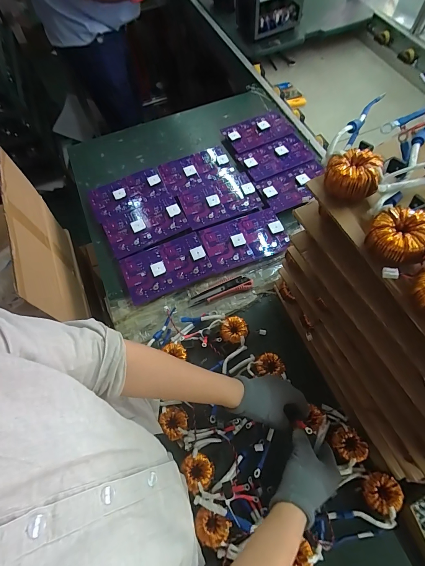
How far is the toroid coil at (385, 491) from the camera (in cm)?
47.6
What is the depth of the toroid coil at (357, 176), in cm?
34.7
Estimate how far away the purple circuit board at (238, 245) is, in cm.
70.6
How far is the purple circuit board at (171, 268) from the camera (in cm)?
69.1
